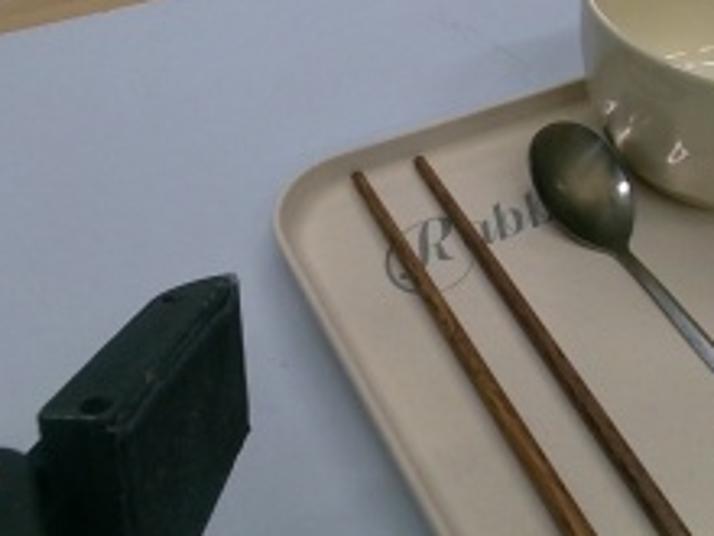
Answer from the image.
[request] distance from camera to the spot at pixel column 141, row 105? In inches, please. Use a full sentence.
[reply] Looking through the camera, the spot at pixel column 141, row 105 is about 12.2 inches away.
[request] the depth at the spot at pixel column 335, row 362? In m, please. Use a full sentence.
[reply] From where the picture was taken, the spot at pixel column 335, row 362 is about 0.211 meters away.
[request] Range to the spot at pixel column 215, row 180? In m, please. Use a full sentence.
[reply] Seen from the camera, the spot at pixel column 215, row 180 lies at a depth of 0.274 meters.
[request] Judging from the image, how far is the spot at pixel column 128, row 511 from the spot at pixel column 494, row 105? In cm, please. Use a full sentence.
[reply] The spot at pixel column 128, row 511 and the spot at pixel column 494, row 105 are 24.0 centimeters apart.
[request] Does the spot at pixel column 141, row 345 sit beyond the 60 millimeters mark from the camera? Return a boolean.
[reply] True
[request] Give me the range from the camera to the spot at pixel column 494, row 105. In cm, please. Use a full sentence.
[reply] The spot at pixel column 494, row 105 is at a depth of 27.8 centimeters.
